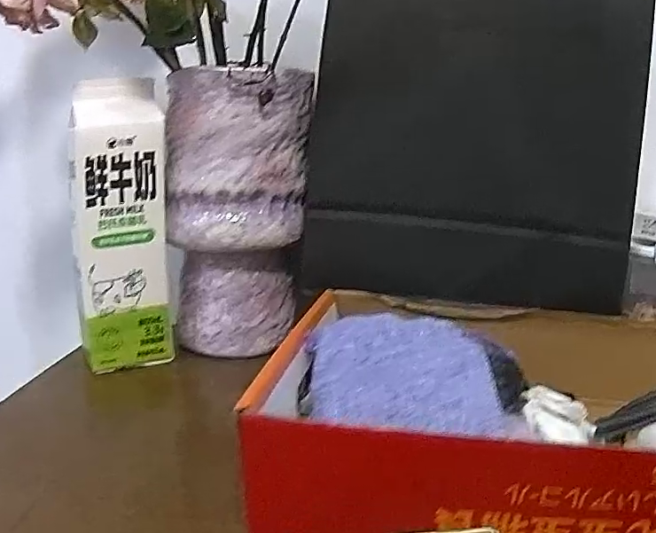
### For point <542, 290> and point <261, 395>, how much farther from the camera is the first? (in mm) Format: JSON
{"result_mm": 193}

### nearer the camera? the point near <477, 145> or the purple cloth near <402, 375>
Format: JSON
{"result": "purple cloth"}

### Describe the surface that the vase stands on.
A brown, slightly shiny tabletop

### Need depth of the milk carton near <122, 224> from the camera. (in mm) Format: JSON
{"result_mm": 505}

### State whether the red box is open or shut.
Open

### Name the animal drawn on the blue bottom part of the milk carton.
The bottom is green, not blue; a cow is drawn just above it.

